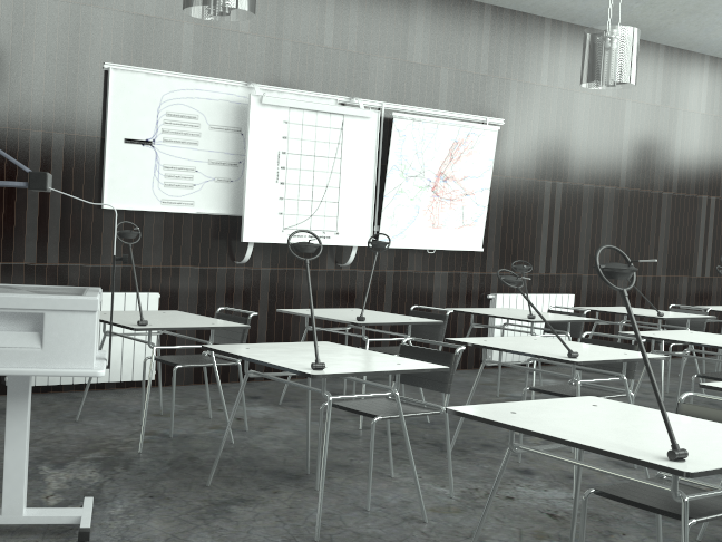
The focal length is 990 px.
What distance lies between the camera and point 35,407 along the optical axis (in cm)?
607

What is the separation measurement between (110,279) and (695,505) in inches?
183

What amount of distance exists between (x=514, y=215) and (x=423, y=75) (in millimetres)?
1623

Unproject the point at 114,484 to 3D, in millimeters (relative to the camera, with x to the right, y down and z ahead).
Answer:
(-1120, 969, 4431)

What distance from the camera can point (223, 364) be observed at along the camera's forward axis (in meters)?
5.62

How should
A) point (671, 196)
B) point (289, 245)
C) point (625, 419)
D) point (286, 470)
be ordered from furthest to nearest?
point (671, 196), point (286, 470), point (289, 245), point (625, 419)

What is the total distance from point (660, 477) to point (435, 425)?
2.89 metres

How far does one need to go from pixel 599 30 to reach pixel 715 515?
13.9 ft

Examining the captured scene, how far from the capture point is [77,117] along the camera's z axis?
21.6 ft

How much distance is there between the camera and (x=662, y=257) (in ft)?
34.5

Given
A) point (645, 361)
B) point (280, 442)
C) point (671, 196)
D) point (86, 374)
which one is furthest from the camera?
point (671, 196)

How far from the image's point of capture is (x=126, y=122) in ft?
22.1

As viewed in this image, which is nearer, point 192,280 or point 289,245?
point 289,245

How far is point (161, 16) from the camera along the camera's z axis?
692cm

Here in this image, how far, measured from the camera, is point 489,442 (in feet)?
19.2

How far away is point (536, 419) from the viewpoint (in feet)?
10.00

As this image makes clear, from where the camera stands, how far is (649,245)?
10.4m

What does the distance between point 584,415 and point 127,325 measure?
2725mm

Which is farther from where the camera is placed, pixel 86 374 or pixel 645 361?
pixel 86 374

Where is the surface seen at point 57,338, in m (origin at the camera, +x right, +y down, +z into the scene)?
(-1.06, 0.23, 3.39)

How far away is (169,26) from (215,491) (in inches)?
149

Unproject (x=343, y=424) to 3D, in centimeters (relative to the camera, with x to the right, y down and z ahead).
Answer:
(-11, 95, 613)
